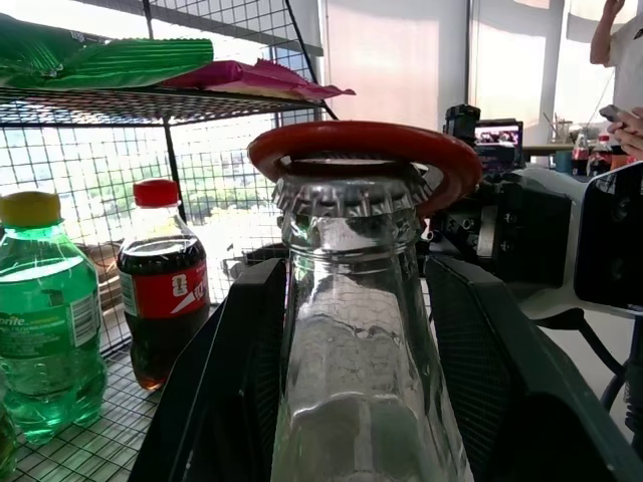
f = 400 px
### Point to a crimped metal crown cap, then give the depth in centimeters.
(x=348, y=194), 8.0 centimeters

